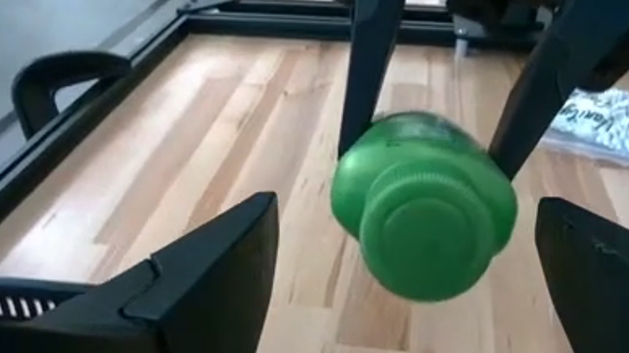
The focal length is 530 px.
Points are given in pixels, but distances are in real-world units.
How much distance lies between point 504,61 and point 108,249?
1.337 feet

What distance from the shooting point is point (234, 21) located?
60.7cm

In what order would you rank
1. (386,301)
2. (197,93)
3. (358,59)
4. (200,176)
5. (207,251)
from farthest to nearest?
(197,93)
(200,176)
(386,301)
(358,59)
(207,251)

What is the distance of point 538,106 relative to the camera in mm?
137

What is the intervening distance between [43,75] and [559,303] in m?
0.486

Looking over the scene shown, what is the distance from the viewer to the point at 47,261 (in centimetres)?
34.5

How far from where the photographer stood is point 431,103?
470 mm

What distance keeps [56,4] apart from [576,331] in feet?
11.627

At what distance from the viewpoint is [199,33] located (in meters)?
0.619

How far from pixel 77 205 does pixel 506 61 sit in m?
0.415

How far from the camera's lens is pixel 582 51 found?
13.7 cm

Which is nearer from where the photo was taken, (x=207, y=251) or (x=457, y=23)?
(x=207, y=251)

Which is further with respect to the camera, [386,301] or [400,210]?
[386,301]

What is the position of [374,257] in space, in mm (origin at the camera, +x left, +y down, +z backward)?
(-10, 13, -88)

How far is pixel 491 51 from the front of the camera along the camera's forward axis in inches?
21.44

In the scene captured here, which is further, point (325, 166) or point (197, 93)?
point (197, 93)

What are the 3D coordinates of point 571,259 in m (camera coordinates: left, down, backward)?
(-0.044, 0.014, -0.089)

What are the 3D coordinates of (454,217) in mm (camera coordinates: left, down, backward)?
(-22, 6, -84)

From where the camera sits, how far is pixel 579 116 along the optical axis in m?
0.407

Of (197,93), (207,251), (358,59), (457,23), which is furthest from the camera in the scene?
(457,23)

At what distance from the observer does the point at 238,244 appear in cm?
8.4

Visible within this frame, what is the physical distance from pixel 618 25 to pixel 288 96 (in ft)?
1.237

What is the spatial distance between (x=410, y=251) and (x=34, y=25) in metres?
3.273
